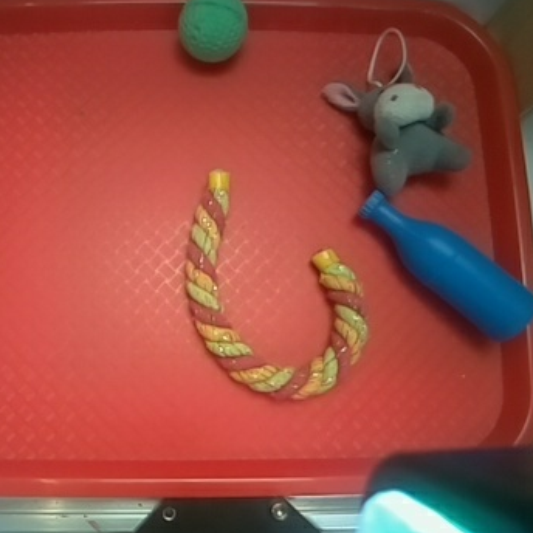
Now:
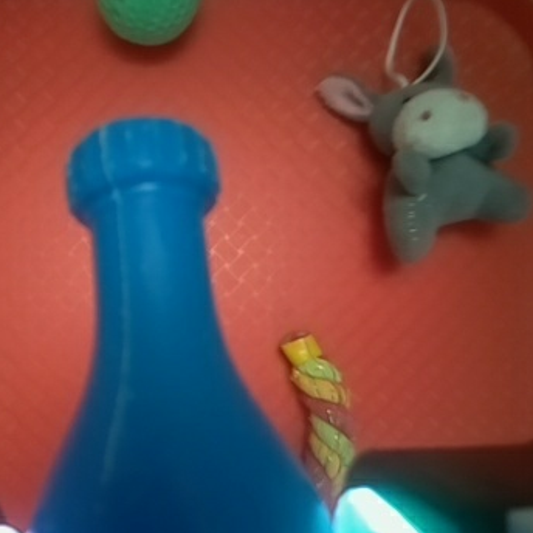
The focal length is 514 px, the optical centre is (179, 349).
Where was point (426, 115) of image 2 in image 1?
[394, 97]
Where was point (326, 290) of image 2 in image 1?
[334, 222]
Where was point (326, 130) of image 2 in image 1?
[329, 118]
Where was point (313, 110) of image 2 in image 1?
[321, 105]
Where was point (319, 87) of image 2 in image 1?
[324, 90]
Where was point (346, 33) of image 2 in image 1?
[340, 57]
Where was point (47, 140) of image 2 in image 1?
[141, 121]
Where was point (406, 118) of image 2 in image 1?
[382, 101]
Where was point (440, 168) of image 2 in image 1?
[406, 132]
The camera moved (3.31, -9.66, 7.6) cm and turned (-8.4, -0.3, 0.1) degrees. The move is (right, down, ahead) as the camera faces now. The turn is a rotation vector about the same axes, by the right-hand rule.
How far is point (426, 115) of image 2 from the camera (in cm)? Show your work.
In image 1: (394, 97)
Lens distortion: too large to triangulate
Depth by eye ~ 17.6 cm
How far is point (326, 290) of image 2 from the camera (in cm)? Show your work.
In image 1: (334, 222)
Lens distortion: small
With the camera's turn undone = (334, 222) rotated by (8.4, 0.3, -0.1) degrees = (344, 138)
Parallax in y = 138 - 290 = -152 px
Pixels from centre = 138 - 349 = -211 px
Depth = (focal length * move down - pixels from centre * move ahead) / parallax = (514 * (-9.66) - (-211) * 7.6) / (-152) = (-4965.24 - (-1603.6)) / (-152) = -3361.64 / (-152) = 22.1 cm
